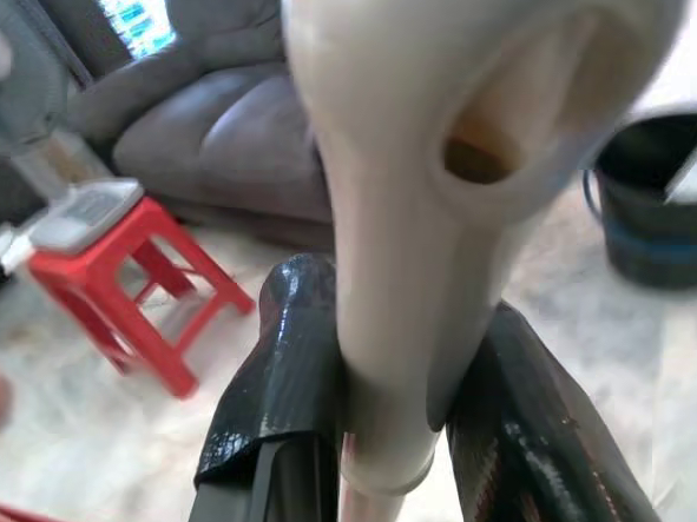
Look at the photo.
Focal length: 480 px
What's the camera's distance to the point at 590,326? 0.901m.
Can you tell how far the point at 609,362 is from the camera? 0.849m.
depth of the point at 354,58 0.060m.
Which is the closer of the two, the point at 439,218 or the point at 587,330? The point at 439,218.
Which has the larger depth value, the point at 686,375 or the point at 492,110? The point at 686,375.
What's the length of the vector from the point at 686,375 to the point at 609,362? 0.117m.
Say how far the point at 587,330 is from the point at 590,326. 0.009m.
